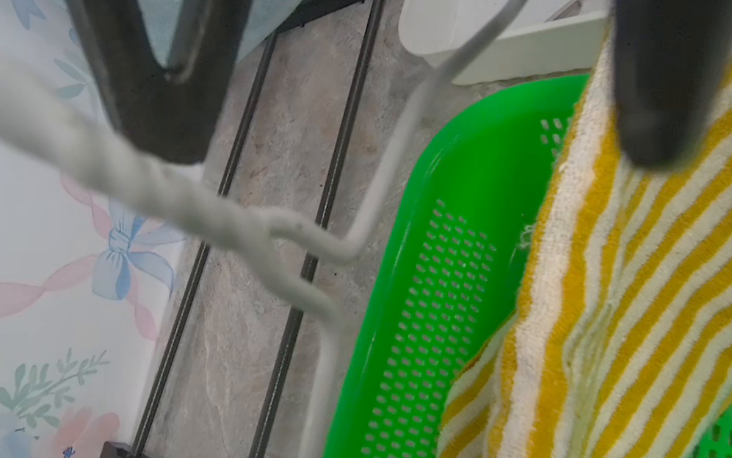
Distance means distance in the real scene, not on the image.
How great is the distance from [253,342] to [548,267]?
0.390 meters

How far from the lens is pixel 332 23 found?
63.7cm

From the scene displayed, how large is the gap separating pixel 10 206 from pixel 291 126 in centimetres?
33.3

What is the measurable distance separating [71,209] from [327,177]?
0.323 metres

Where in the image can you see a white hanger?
(350, 249)

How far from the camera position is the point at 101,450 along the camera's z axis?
553 millimetres

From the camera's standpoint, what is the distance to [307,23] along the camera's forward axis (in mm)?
673

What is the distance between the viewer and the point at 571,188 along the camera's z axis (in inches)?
6.85

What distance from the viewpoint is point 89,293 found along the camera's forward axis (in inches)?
22.27

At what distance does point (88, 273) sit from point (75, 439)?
0.181 metres

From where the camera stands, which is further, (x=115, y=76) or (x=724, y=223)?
(x=724, y=223)

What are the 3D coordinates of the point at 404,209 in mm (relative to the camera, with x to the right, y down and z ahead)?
(22, -12, 324)

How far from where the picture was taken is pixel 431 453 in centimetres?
32.6

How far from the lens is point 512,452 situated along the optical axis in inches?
5.92

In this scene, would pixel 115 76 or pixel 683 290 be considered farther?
pixel 683 290

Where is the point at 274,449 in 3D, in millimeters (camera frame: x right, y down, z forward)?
(-84, 184, 432)

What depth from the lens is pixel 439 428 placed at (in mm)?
330

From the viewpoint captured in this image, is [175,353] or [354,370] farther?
[175,353]
